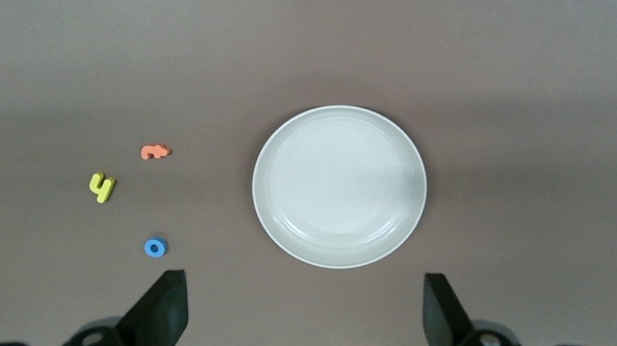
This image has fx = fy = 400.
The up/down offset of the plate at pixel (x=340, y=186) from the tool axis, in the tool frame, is 37 mm down.
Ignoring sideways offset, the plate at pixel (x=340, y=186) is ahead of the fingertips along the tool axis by 313 mm.
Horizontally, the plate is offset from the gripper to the right.
